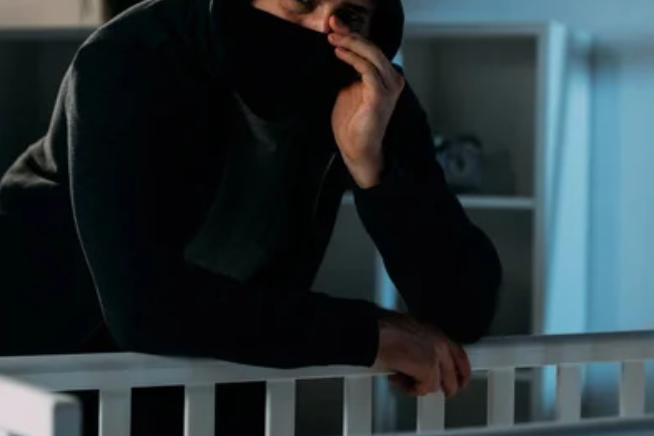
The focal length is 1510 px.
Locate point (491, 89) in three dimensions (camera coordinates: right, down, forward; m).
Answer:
(0.33, -0.26, 3.03)

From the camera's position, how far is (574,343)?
167cm

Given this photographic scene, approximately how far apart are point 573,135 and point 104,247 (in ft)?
5.37

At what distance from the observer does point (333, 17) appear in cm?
152

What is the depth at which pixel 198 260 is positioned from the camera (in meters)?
1.64

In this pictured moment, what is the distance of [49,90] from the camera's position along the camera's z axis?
3335 millimetres

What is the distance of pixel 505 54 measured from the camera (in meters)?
3.01

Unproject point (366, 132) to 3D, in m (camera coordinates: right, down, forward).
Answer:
(0.04, -0.09, 1.51)

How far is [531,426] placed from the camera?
1.15m

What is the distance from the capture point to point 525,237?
3.03 metres

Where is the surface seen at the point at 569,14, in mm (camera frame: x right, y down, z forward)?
(482, -404, 2981)

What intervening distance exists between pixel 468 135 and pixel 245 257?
1.39m

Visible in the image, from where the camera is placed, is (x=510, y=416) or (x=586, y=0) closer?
(x=510, y=416)

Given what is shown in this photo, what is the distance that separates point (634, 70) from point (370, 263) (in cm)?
68

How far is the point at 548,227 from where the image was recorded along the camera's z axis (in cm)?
277

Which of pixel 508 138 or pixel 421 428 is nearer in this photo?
pixel 421 428

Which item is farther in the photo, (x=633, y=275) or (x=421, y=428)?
(x=633, y=275)

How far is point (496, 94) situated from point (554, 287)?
0.44 metres

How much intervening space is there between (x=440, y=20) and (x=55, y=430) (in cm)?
223

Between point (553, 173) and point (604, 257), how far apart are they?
297 mm

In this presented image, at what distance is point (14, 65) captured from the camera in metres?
3.29
